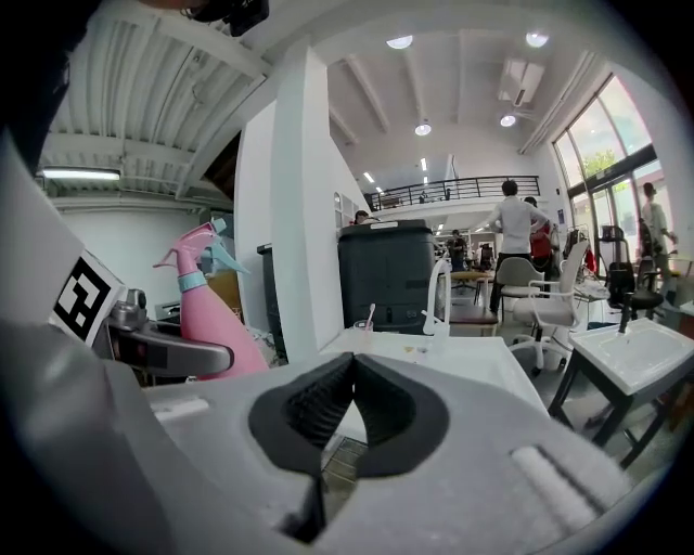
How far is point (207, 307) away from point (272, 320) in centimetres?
124.2

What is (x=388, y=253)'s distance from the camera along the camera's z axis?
2.684 ft

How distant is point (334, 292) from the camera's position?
0.803 m

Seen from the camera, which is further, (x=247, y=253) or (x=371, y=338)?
(x=247, y=253)

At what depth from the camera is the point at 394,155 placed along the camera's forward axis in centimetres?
518.6

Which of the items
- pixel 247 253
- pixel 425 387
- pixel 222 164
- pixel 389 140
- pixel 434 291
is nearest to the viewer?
pixel 425 387

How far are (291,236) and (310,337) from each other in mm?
435

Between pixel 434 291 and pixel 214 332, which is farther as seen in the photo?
pixel 434 291

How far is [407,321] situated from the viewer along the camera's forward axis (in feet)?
2.706

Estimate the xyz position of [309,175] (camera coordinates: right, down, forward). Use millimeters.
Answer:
(-173, -432, 637)

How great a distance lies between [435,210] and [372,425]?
6.060 metres

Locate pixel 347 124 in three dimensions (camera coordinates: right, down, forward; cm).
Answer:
(-6.9, -515.8, 445.3)

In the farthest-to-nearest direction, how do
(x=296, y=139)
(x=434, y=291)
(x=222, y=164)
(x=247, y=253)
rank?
(x=222, y=164) → (x=247, y=253) → (x=296, y=139) → (x=434, y=291)

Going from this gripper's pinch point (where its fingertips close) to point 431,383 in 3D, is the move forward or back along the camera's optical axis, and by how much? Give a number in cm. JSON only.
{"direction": "back", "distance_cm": 4.4}

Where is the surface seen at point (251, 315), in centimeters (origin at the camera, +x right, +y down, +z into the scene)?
(-85.3, 35.8, 127.7)

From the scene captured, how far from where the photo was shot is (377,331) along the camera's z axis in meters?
0.866

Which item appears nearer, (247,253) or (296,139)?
(296,139)

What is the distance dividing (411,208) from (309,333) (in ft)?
18.182

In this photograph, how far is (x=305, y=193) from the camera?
61.6cm

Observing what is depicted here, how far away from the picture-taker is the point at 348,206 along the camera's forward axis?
2.531 meters

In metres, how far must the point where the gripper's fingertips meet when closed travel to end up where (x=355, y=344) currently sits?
0.636

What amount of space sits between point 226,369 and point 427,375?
18.5cm

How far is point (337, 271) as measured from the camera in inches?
32.92

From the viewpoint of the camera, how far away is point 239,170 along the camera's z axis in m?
1.181

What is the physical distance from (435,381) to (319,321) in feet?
2.170

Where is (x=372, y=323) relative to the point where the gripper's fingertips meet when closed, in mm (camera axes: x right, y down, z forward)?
(105, 157, 577)

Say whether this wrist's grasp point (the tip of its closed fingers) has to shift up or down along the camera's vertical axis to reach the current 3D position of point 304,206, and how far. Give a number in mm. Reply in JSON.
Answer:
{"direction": "up", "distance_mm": 324}
